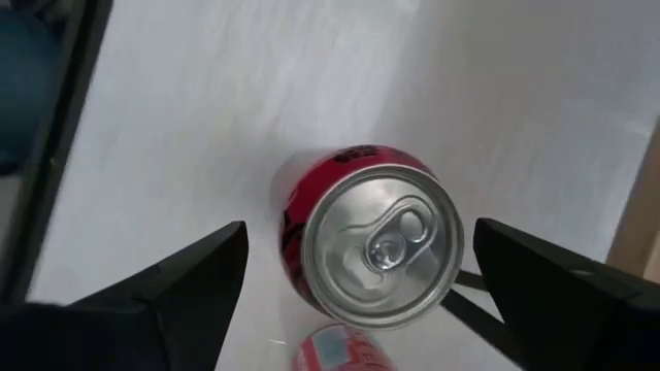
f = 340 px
Along the hand's own axes, what displacement gets it to the can at 337,349? (Unit: inches) A rough figure will do. Count right and down and forward as positive.

[+0, +4, +2]

